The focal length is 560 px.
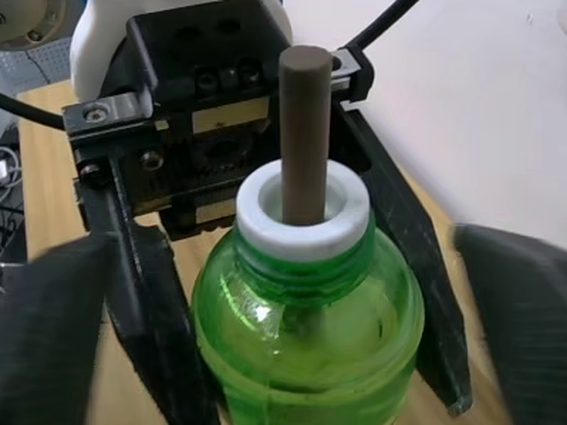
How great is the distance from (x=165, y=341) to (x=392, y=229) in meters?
0.057

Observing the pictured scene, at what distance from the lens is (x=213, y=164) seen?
0.145m

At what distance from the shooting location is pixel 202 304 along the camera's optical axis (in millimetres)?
102

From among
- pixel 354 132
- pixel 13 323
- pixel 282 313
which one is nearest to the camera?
pixel 13 323

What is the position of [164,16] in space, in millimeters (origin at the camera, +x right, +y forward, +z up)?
(-30, 133, 49)

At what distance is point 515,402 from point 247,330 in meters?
0.042

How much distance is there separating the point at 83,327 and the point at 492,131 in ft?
1.084

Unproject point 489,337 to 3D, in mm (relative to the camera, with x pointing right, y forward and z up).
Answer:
(34, 96, -21)

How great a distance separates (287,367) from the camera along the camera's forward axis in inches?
3.72

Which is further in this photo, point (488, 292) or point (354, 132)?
point (354, 132)

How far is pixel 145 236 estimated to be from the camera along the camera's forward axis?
11.6 cm

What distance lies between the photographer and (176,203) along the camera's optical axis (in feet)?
0.487

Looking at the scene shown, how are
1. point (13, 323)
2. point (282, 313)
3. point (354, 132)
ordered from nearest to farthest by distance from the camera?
point (13, 323)
point (282, 313)
point (354, 132)

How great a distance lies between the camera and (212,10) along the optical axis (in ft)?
0.441

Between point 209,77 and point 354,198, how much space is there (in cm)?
5.6

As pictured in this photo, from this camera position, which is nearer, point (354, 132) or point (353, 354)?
point (353, 354)

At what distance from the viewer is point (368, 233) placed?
0.092 metres

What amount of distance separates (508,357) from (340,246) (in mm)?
31

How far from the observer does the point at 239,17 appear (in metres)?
0.135

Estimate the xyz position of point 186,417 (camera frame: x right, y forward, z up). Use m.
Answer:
(-0.017, 0.099, -0.037)

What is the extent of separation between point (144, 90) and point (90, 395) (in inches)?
2.89

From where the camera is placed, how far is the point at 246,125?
139mm

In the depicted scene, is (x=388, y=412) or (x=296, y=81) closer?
(x=296, y=81)
